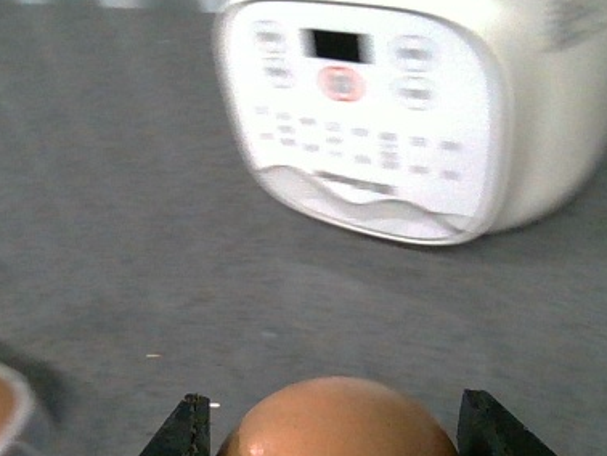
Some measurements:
Between point (265, 177) and point (572, 57), the one more in the foreground is point (572, 57).
Point (145, 127) has a depth from the camera of 0.528m.
Between point (77, 439) and point (180, 143), the nearer to the camera turns out to be point (77, 439).
Going straight from point (53, 193) to point (77, 439) covers 0.229m.
From where the picture was taken, point (232, 259) is about 0.392m away.
